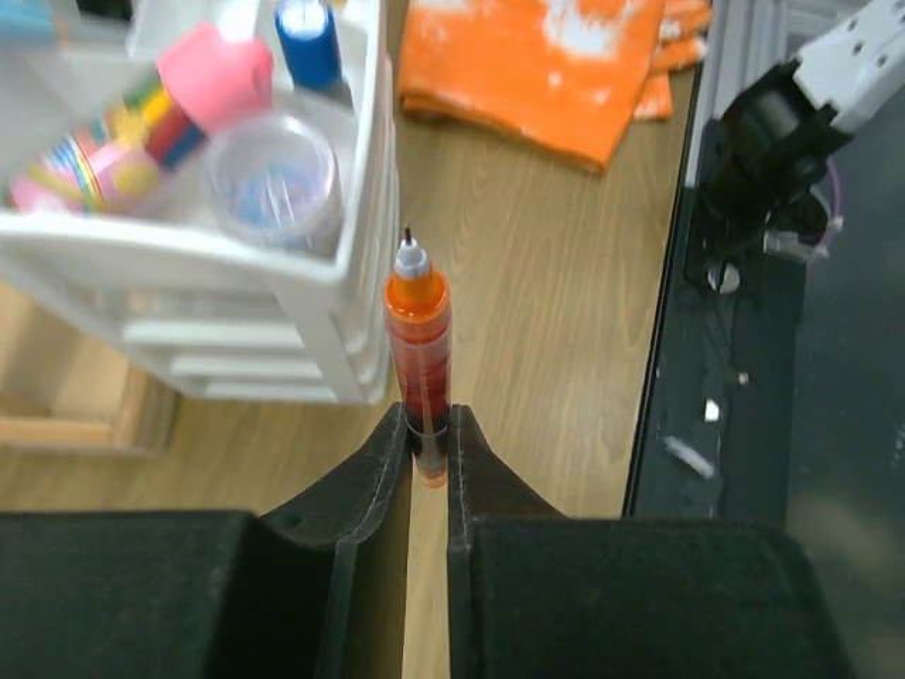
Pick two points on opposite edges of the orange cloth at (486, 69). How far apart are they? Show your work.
Real size ≈ 24.8 cm
Edges: (400, 61), (640, 86)
Size in pixels = √((640 − 400)² + (86 − 61)²) = 241 px
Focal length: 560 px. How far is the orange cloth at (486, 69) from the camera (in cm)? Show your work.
Distance from the camera = focal length × real size / size in pixels = 560 × 24.8 / 241 = 57.6 cm
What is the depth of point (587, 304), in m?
0.509
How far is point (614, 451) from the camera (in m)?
0.464
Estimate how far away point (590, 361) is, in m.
0.490
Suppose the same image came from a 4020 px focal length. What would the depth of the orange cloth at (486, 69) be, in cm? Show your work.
Distance from the camera = focal length × real size / size in pixels = 4020 × 24.8 / 241 = 413.7 cm
